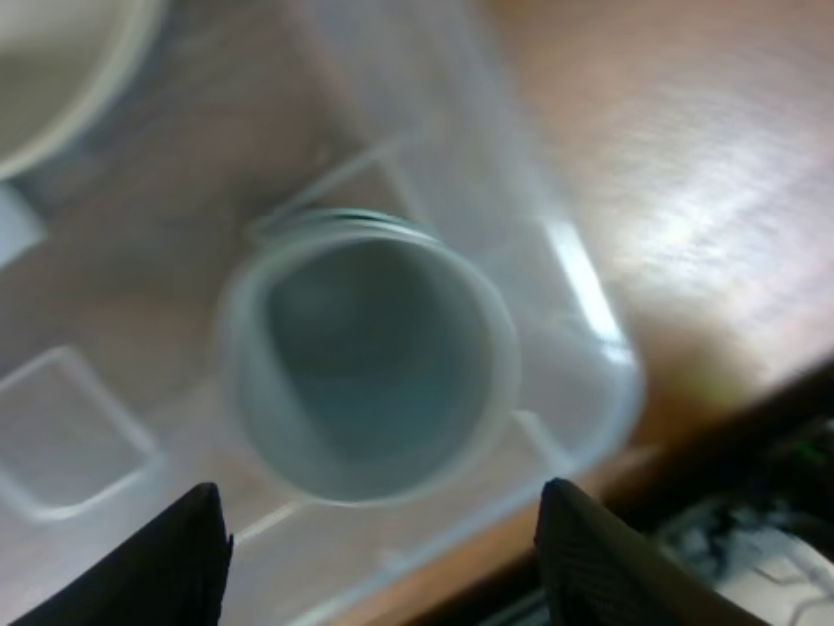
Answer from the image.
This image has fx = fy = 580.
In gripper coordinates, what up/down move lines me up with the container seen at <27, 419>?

9.6 cm down.

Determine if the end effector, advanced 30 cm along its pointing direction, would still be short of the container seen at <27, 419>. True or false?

False.

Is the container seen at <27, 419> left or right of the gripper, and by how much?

17.3 cm left.

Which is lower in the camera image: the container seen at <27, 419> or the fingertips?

The fingertips.

